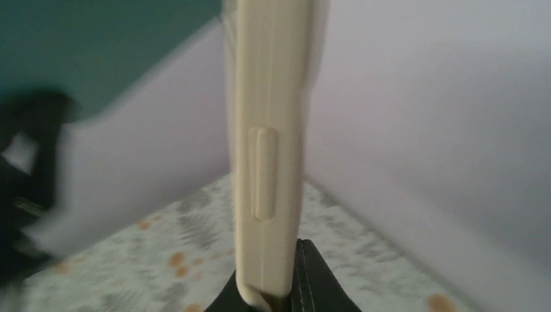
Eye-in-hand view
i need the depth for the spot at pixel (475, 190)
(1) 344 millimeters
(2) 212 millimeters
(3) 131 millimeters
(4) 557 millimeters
1
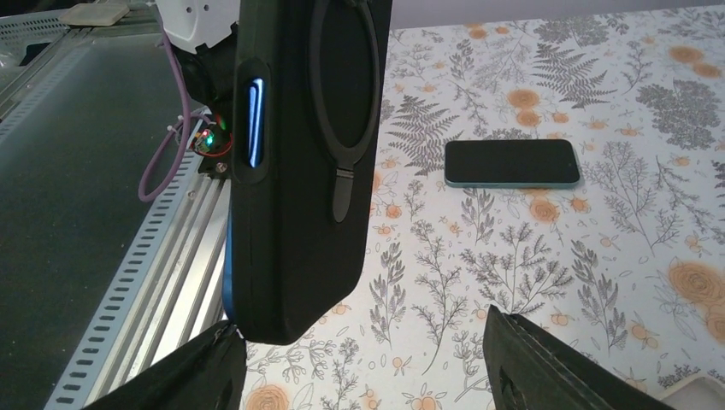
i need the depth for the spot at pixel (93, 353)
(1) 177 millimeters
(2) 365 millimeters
2
